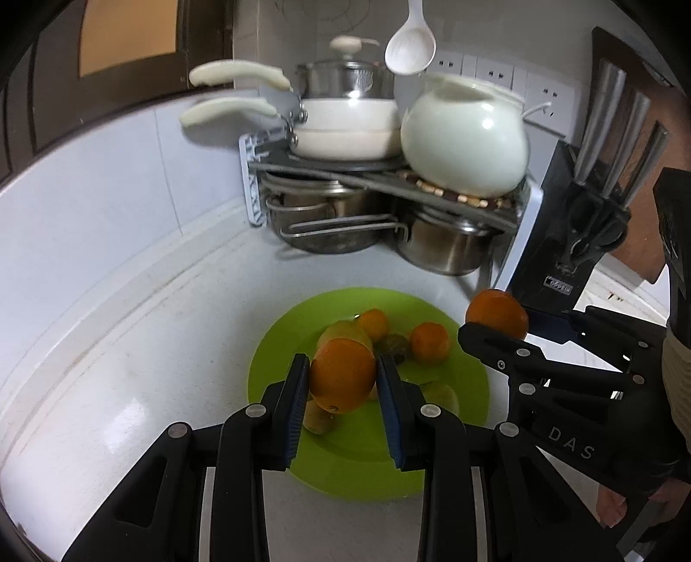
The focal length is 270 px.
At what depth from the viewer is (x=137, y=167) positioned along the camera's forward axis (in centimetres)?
23.2

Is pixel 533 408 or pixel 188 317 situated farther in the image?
pixel 188 317

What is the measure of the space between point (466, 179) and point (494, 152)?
0.04 metres

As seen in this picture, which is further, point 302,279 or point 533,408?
point 302,279

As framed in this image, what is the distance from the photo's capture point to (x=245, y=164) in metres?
0.35

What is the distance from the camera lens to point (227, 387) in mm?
225

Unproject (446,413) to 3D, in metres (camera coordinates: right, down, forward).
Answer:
(0.032, 0.037, 0.071)

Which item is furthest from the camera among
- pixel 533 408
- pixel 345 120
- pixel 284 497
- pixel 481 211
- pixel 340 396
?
pixel 345 120

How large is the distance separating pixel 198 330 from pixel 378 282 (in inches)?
9.16

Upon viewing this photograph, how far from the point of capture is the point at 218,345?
10.26 inches

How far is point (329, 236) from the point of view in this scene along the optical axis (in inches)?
14.14

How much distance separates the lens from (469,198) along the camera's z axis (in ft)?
0.81

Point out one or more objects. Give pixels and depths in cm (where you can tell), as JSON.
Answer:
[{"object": "white kettle", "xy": [464, 138], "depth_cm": 19.9}, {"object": "corner rack", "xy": [525, 225], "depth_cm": 21.0}, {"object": "white ladle", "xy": [410, 43]}, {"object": "lime green plate", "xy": [277, 368], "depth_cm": 22.9}, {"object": "black knife block", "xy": [541, 248], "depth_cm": 24.2}]

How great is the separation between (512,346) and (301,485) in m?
0.18

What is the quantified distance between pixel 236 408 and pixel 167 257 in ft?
0.80

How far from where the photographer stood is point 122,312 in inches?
10.61

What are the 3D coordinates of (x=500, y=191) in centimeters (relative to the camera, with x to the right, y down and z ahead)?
(16.9, -10.9, 23.2)

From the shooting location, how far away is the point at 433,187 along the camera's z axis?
0.857 ft
